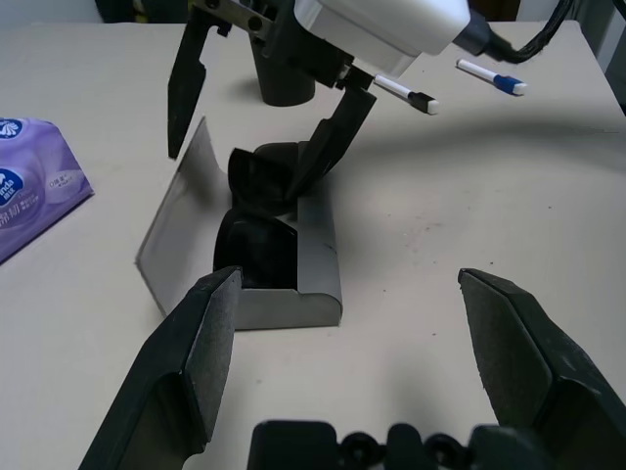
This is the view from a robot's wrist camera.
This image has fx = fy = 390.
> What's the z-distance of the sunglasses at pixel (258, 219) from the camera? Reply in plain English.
The sunglasses at pixel (258, 219) lies at roughly 21.3 cm from the camera.
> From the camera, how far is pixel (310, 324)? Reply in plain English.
Along the camera's viewing axis, pixel (310, 324) is 18.9 cm out.
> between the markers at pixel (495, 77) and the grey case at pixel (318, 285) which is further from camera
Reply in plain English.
When the markers at pixel (495, 77) and the grey case at pixel (318, 285) are compared by camera distance, the farther is the markers.
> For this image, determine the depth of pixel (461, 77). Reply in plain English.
Measured from the camera, pixel (461, 77) is 43.4 cm away.
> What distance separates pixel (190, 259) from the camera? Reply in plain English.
The camera is separated from pixel (190, 259) by 21.3 cm.
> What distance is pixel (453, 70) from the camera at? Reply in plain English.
From the viewpoint of this photo, pixel (453, 70) is 45.5 cm away.
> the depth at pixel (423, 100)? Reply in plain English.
Measured from the camera, pixel (423, 100) is 36.8 cm away.
